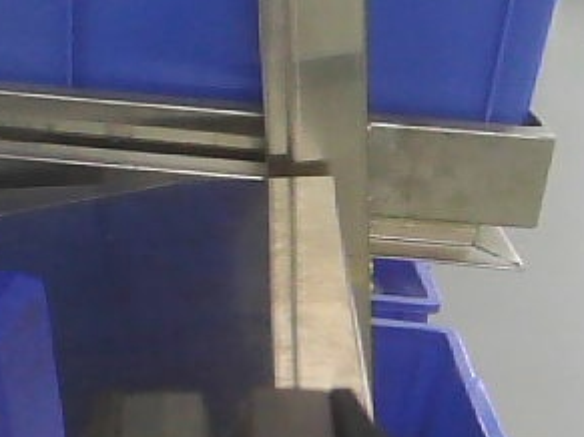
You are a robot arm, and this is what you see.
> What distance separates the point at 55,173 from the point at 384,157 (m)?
0.215 m
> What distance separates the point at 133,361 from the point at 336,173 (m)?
0.236 m
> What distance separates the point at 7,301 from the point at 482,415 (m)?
0.840 m
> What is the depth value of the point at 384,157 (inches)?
26.0 in
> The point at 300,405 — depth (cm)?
11.1 cm
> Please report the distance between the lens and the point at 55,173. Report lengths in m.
0.619 m
